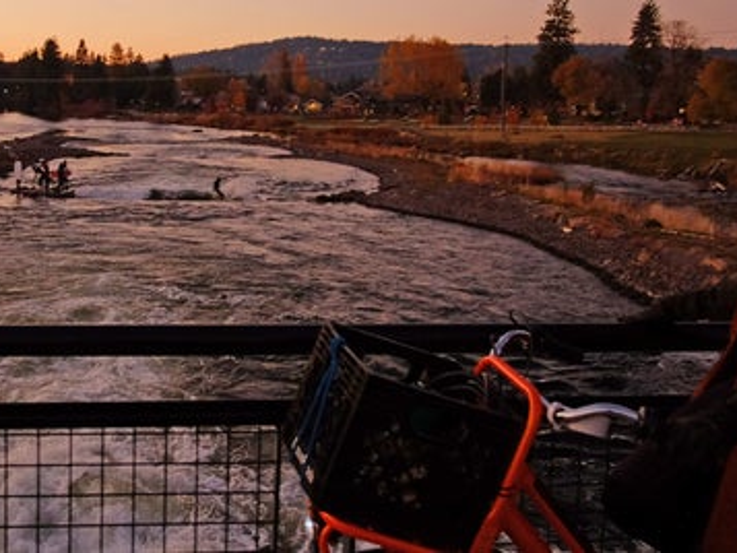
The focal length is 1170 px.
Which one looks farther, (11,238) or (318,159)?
(318,159)

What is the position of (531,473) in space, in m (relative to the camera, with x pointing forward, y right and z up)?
(2.39, 0.32, -0.40)

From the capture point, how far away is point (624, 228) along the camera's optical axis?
29.2 meters

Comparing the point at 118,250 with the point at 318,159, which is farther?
the point at 318,159

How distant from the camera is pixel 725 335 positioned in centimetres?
336

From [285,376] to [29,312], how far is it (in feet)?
18.0

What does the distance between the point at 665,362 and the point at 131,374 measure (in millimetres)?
7370

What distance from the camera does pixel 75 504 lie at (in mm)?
7449

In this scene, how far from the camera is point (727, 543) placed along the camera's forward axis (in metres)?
2.39

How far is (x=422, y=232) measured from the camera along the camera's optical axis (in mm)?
31236

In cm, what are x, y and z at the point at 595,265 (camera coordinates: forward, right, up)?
(2548, 480, 24)

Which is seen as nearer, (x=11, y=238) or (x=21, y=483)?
(x=21, y=483)

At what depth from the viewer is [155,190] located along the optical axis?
4002 centimetres

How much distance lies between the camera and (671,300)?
10.0 feet

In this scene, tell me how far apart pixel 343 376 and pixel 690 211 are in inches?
1239

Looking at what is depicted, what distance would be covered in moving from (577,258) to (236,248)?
7592 millimetres

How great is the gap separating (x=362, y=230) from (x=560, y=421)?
94.5ft

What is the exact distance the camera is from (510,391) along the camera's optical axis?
2944 mm

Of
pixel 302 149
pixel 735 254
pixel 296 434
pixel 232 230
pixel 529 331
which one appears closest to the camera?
pixel 296 434

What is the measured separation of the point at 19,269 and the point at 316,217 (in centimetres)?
1320

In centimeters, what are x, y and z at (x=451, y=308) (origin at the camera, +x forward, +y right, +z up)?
(1974, 136, -53)

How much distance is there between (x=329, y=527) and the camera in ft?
7.86

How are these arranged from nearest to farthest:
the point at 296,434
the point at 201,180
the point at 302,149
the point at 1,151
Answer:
1. the point at 296,434
2. the point at 201,180
3. the point at 1,151
4. the point at 302,149
